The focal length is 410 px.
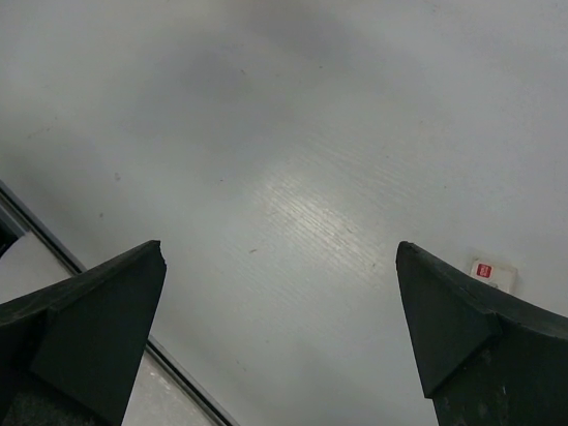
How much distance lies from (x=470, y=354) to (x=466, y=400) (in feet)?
0.037

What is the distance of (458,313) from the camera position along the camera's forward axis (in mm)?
92

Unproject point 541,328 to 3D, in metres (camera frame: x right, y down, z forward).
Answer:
(0.047, 0.021, 0.072)

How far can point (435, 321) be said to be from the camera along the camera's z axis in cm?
10.9

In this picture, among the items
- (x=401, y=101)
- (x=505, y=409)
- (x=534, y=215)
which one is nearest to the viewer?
(x=505, y=409)

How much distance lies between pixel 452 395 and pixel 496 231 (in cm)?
23.0

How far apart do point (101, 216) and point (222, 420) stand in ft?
0.710

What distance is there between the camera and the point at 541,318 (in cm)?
7.8

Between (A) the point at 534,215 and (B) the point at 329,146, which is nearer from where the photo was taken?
(A) the point at 534,215

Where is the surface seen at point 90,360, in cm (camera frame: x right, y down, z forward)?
(-4.7, 3.6, 10.0)

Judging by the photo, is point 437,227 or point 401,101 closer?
point 437,227

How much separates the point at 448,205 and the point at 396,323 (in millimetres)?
97

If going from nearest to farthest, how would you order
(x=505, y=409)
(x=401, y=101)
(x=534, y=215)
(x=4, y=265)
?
(x=505, y=409) < (x=534, y=215) < (x=401, y=101) < (x=4, y=265)

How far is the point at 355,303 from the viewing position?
0.308m

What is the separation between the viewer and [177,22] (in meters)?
0.434

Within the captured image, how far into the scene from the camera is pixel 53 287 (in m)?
0.102

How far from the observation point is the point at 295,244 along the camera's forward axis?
0.333 meters

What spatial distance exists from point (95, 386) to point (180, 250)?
261 mm

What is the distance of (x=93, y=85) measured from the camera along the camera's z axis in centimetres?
44.3

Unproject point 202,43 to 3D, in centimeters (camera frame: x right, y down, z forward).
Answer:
(-8.5, -17.6, 41.7)

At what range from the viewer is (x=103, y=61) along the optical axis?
44.8 centimetres

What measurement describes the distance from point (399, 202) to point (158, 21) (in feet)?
1.086
